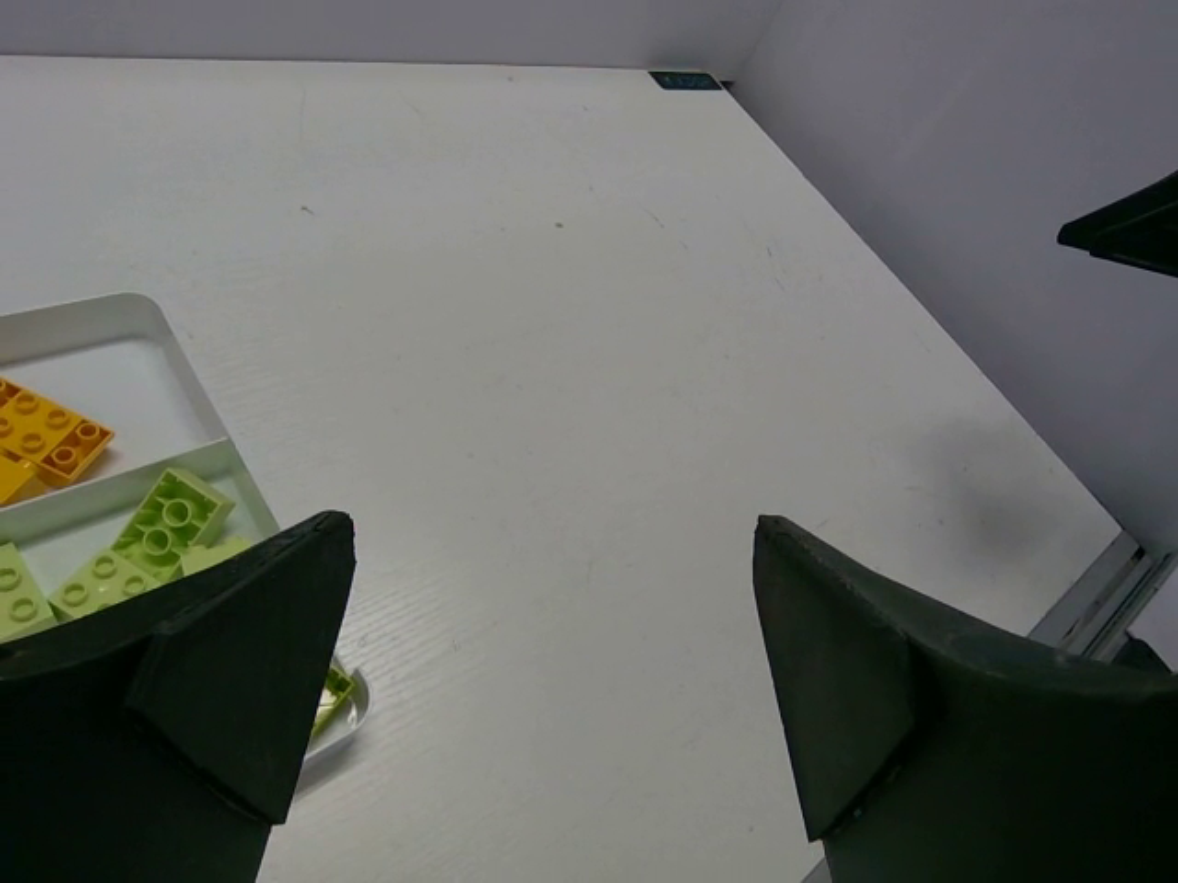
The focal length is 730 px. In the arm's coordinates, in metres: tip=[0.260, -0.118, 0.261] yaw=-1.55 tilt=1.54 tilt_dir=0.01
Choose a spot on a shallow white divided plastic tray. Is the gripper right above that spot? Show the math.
Shallow white divided plastic tray: pixel (103, 357)
Spot straight below the gripper: (362, 787)
Offset right in the image ≈ -0.180 m
Offset up in the image ≈ 0.202 m
Image right, in the arm's axes = (cos(yaw), sin(yaw)) = (cos(-1.55), sin(-1.55)) = (0.021, -1.000)
Image up, in the arm's axes = (-sin(yaw), cos(yaw)) = (1.000, 0.021)
Move = offset right × image right + offset up × image up = -0.180 × (0.021, -1.000) + 0.202 × (1.000, 0.021) = (0.198, 0.184) m
Target = tip + move = (0.260, -0.118) + (0.198, 0.184) = (0.458, 0.066) m
Length of the move = √(0.198² + 0.184²) = 0.270 m
Lined up (within 0.02 m)? 0.270 ≥ 0.02, so no
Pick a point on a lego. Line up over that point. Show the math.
Lego: pixel (107, 578)
Spot straight below the gripper: (362, 787)
Offset right in the image ≈ -0.129 m
Offset up in the image ≈ 0.071 m
Image right, in the arm's axes = (cos(yaw), sin(yaw)) = (cos(-1.55), sin(-1.55)) = (0.021, -1.000)
Image up, in the arm's axes = (-sin(yaw), cos(yaw)) = (1.000, 0.021)
Move = offset right × image right + offset up × image up = -0.129 × (0.021, -1.000) + 0.071 × (1.000, 0.021) = (0.068, 0.130) m
Target = tip + move = (0.260, -0.118) + (0.068, 0.130) = (0.328, 0.012) m
Length of the move = √(0.068² + 0.130²) = 0.147 m
Already lined up (within 0.02 m)? 0.147 ≥ 0.02, so no
